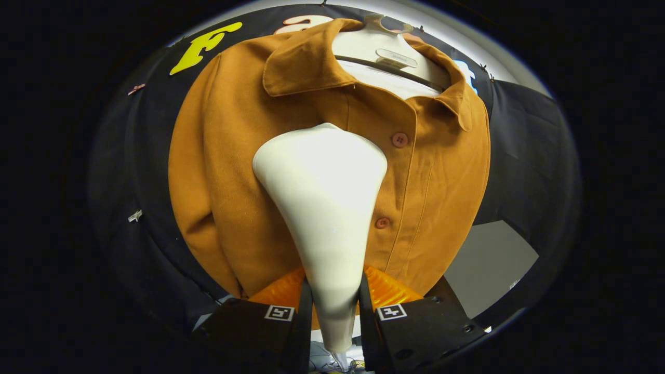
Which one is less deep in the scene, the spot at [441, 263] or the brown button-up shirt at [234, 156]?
Going with the brown button-up shirt at [234, 156].
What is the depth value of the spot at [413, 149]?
I'd estimate 5.5 inches.
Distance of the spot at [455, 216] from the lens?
The spot at [455, 216] sits about 7.9 inches away.
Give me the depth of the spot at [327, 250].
Depth: 3.9 inches.
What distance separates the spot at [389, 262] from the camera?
8.1 inches, roughly.
